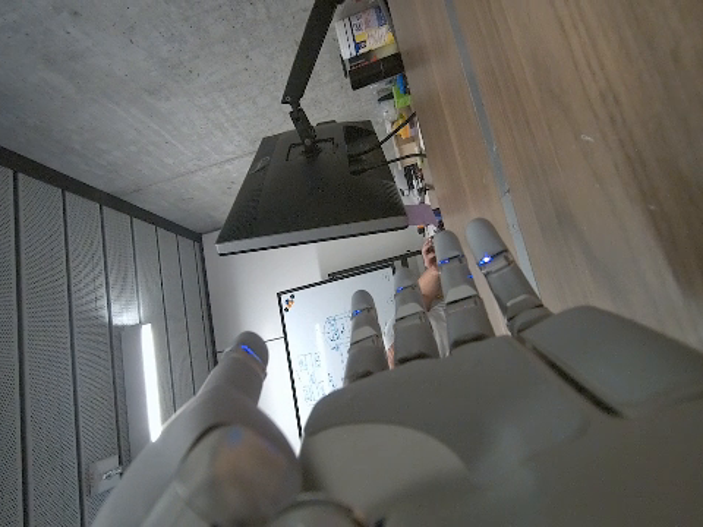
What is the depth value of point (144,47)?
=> About 1.2m.
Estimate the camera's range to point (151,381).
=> About 2.0m.
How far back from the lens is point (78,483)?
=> About 1.5m.
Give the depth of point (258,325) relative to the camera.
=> About 3.1m.
